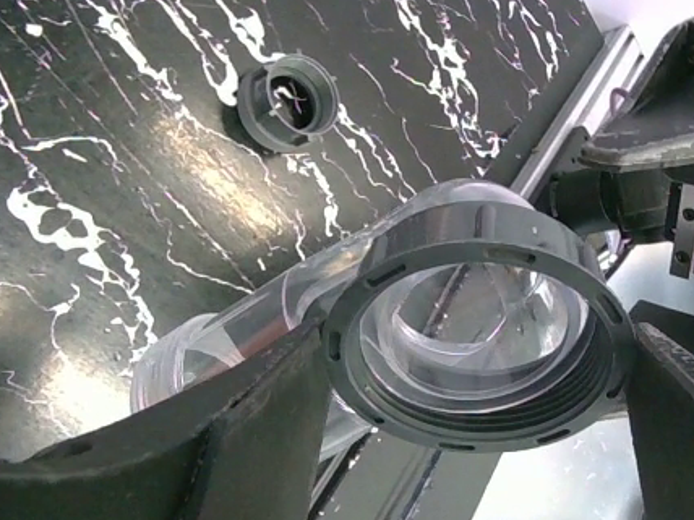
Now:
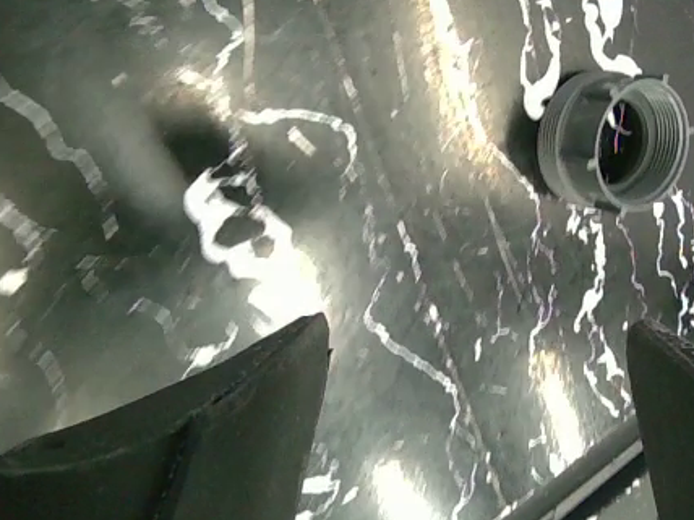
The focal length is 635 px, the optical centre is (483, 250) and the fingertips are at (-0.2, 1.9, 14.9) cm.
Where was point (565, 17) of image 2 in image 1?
[223, 39]
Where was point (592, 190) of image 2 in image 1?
[285, 132]
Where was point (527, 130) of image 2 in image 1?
[230, 114]
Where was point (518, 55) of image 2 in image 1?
[201, 70]
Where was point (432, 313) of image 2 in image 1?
[216, 246]
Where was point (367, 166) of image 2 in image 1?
[127, 160]
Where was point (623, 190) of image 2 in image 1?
[311, 129]
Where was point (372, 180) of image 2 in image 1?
[135, 169]
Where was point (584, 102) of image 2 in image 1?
[256, 84]
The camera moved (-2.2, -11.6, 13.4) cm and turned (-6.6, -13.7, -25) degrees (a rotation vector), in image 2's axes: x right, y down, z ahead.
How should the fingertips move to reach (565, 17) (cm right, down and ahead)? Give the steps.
Same point in image 1: (223, 39)
Lens distortion: small
With the camera's turn undone = (223, 39) rotated by (6.6, 13.7, 25) degrees = (501, -91)
Shift in y = -91 − 17 = -108 px
Pixels from centre = -91 − 250 = -341 px
Depth = (focal length × move down − pixels from centre × move ahead) / shift = (635 × (-11.6) − (-341) × 13.4) / (-108) = (-7366 − (-4569.4)) / (-108) = -2796.6 / (-108) = 25.9 cm
Right of the camera = (x − centre x) × depth / focal length = (565 − 483) × 25.9 / 635 = 3.3 cm
Down from the camera = (y − centre y) × depth / focal length = (17 − 250) × 25.9 / 635 = -9.5 cm
Offset = (right, down, depth) − fingertips = (3.3, -9.5, 25.9) − (-0.2, 1.9, 14.9) = (3.5, -11.4, 11.0) cm
Between the fingers? no
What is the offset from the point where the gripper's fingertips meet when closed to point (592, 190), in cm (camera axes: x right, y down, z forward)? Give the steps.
Same point in image 1: (285, 132)
Lens distortion: small
With the camera's turn undone = (285, 132) rotated by (6.6, 13.7, 25) degrees = (518, 21)
Shift in y = 21 − 190 = -169 px
Pixels from centre = 21 − 250 = -229 px
Depth = (focal length × move down − pixels from centre × move ahead) / shift = (635 × (-11.6) − (-229) × 13.4) / (-169) = (-7366 − (-3068.6)) / (-169) = -4297.4 / (-169) = 25.4 cm
Right of the camera = (x − centre x) × depth / focal length = (592 − 483) × 25.4 / 635 = 4.4 cm
Down from the camera = (y − centre y) × depth / focal length = (190 − 250) × 25.4 / 635 = -2.4 cm
Offset = (right, down, depth) − fingertips = (4.4, -2.4, 25.4) − (-0.2, 1.9, 14.9) = (4.6, -4.3, 10.5) cm
Between the fingers? no
